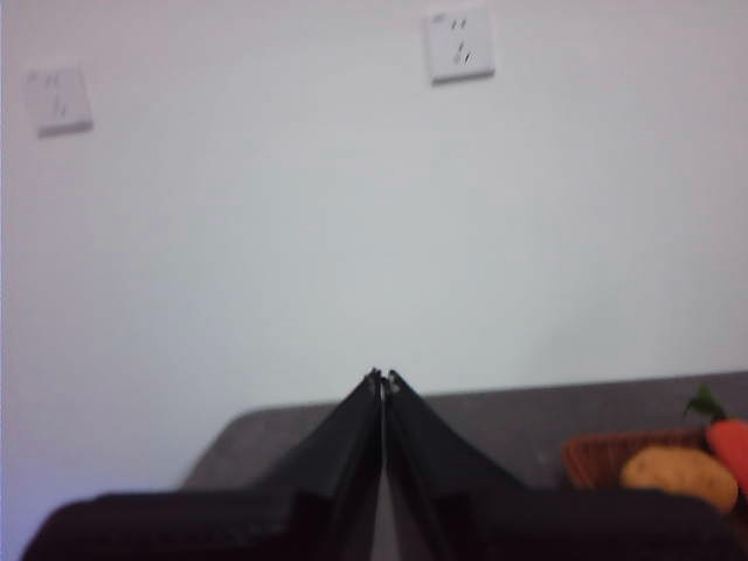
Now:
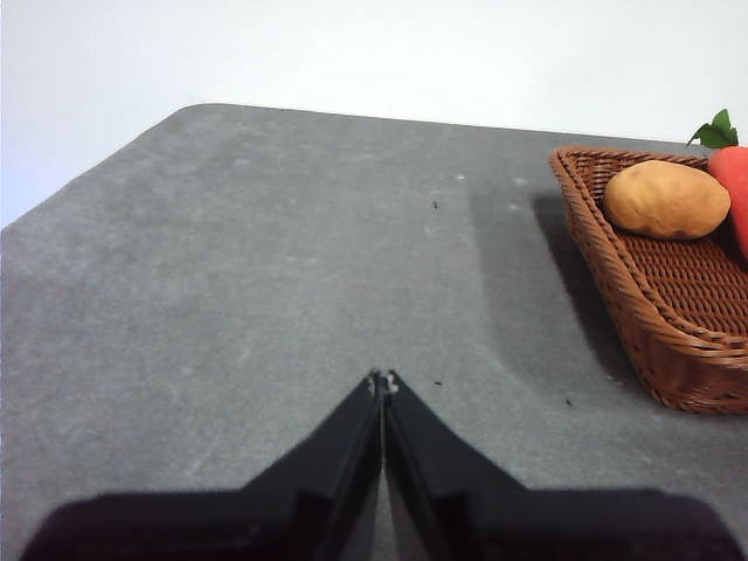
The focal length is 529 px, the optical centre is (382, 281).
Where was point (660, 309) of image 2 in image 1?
out of view
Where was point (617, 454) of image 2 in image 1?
out of view
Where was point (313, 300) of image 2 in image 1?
out of view
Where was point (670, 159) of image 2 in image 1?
[670, 440]
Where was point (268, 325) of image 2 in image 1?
out of view
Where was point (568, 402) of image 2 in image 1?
out of view
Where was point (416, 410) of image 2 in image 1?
on the gripper
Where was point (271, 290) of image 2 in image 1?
out of view
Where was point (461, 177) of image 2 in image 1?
hidden
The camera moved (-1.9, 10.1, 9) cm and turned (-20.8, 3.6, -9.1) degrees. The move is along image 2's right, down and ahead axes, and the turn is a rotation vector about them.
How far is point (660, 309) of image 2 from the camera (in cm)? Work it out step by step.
Match in image 1: out of view, so can't triangulate
Estimated depth ≈ 26.3 cm
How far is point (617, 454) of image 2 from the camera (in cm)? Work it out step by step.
Match in image 1: out of view, so can't triangulate
Estimated depth ≈ 26.5 cm
